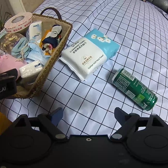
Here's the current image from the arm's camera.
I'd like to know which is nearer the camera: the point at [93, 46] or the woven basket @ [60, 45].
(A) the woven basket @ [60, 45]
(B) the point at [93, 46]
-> A
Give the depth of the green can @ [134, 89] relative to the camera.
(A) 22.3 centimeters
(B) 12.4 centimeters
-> A
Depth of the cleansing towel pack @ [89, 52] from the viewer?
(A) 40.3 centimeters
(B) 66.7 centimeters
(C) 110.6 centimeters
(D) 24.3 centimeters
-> D
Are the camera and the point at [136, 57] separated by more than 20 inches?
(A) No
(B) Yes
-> A
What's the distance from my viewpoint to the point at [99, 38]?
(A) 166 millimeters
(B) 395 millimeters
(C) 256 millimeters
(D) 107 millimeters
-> C
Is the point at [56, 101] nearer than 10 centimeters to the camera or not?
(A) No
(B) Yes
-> A
